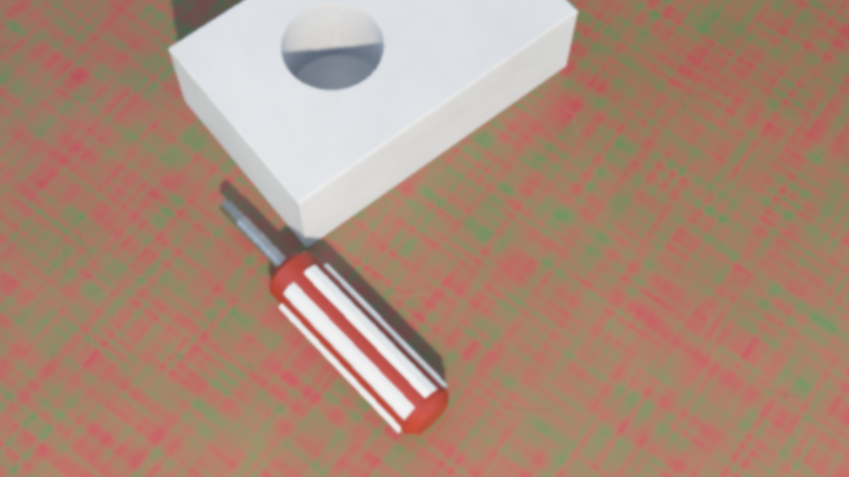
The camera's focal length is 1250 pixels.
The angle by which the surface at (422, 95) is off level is 0°.
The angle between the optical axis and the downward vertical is 25°.
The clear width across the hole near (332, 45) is 4 cm.
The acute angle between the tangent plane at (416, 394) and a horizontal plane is 8°.
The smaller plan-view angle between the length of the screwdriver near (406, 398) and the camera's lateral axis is 47°.
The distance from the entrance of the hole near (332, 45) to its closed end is 4 cm.
